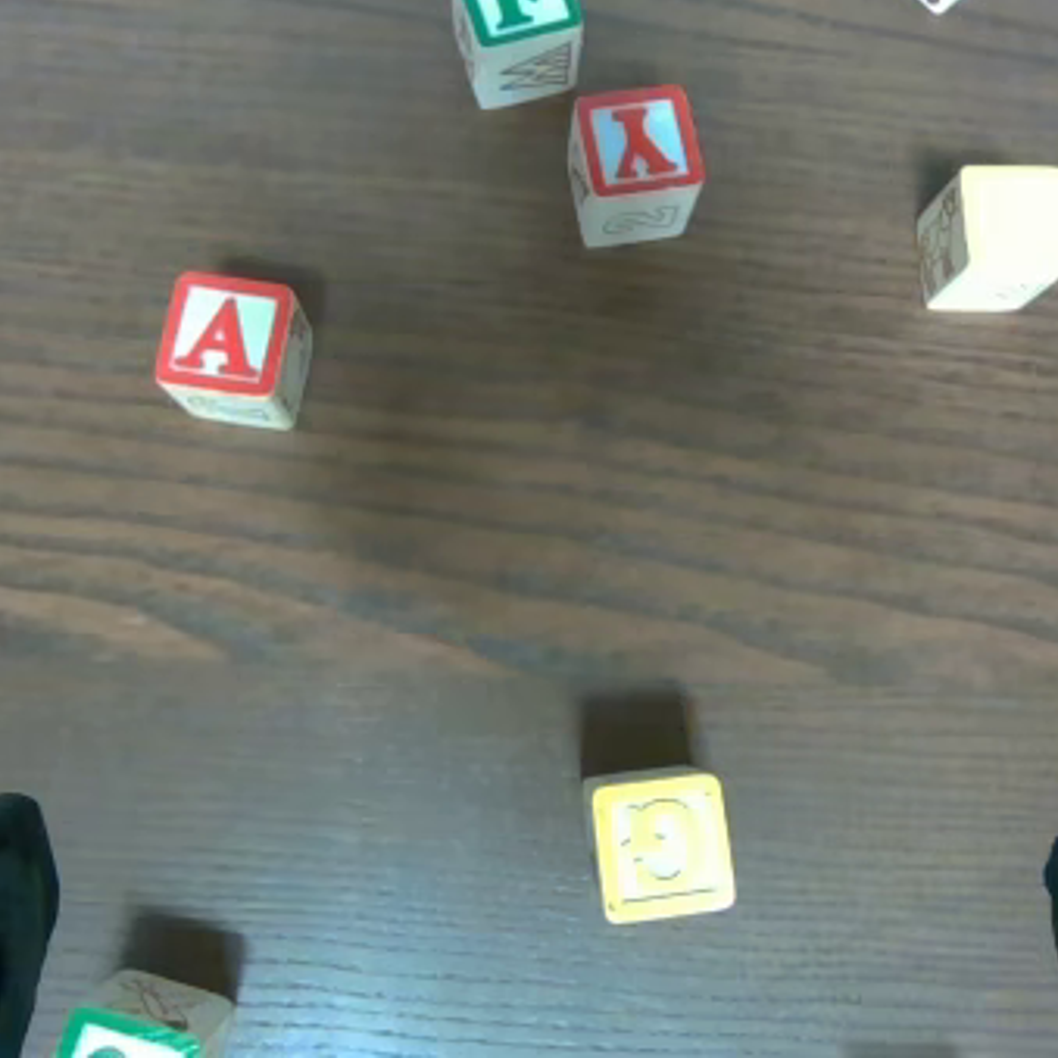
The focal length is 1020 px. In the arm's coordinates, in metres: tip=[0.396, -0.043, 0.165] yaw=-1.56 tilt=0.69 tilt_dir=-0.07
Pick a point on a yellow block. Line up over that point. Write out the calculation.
Yellow block: at (660, 850)
Going straight down, the gripper lands at: (494, 780)
Gap right in the image ≈ 0.038 m
Gap up in the image ≈ -0.014 m
Image right, in the arm's axes = (cos(yaw), sin(yaw)) = (cos(-1.56), sin(-1.56)) = (0.011, -1.000)
Image up, in the arm's axes = (-sin(yaw), cos(yaw)) = (1.000, 0.011)
Move = gap right × image right + gap up × image up = 0.038 × (0.011, -1.000) + (-0.014) × (1.000, 0.011) = (-0.014, -0.038) m
New position = tip + move = (0.396, -0.043) + (-0.014, -0.038) = (0.382, -0.081) m
Length of the move = √((-0.014)² + (-0.038)²) = 0.040 m
Lined up before moving (within 0.02 m)? 0.040 ≥ 0.02, so no
